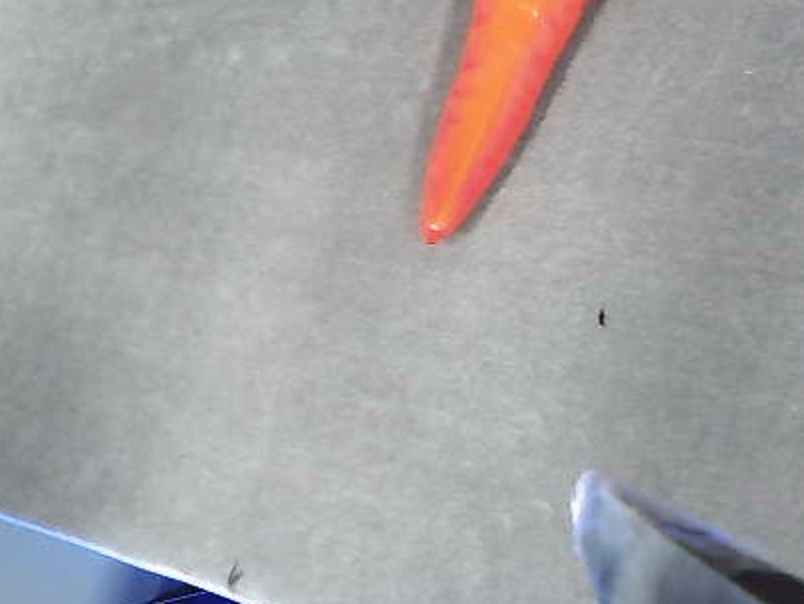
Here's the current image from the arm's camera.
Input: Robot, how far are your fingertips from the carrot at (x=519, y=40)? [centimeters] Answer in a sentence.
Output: The carrot at (x=519, y=40) is located 23.9 cm from the end effector's fingertips.
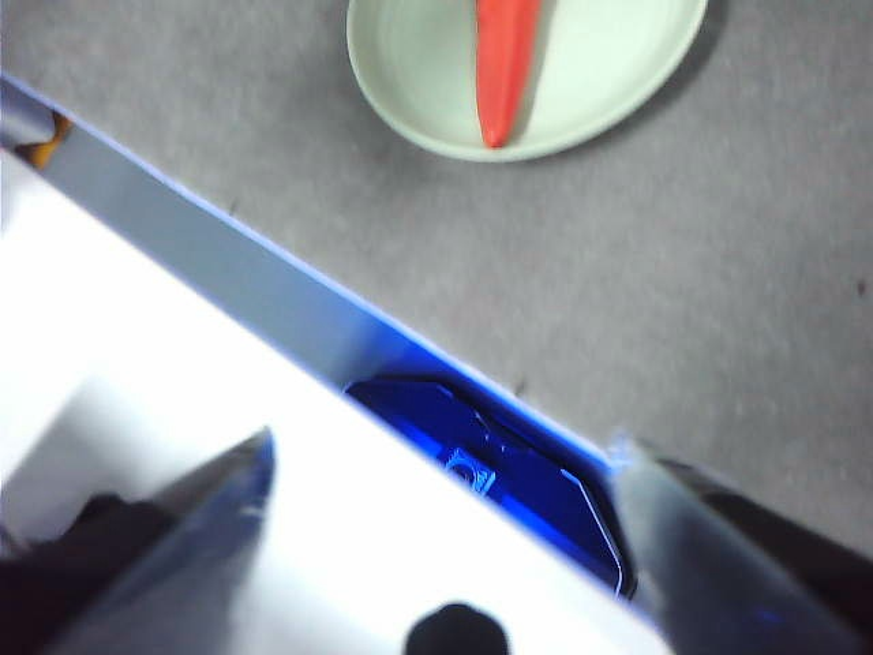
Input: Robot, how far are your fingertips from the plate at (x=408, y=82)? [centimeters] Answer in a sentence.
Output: The plate is located 29.4 cm from the end effector's fingertips.
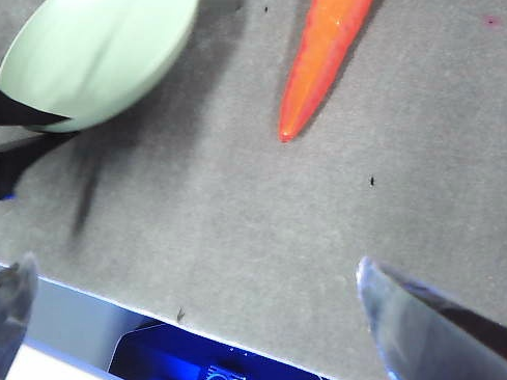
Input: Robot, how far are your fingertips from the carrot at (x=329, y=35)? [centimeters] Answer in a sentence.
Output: The carrot at (x=329, y=35) is located 23.9 cm from the end effector's fingertips.
